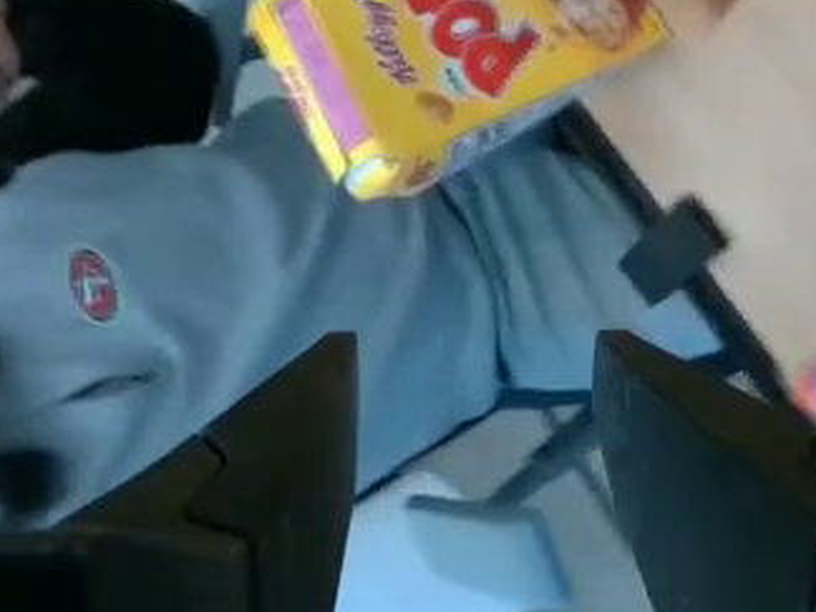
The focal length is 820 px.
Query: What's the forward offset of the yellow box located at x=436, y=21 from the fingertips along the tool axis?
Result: I'd say 0.162 meters.
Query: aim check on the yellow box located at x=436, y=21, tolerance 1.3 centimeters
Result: No.
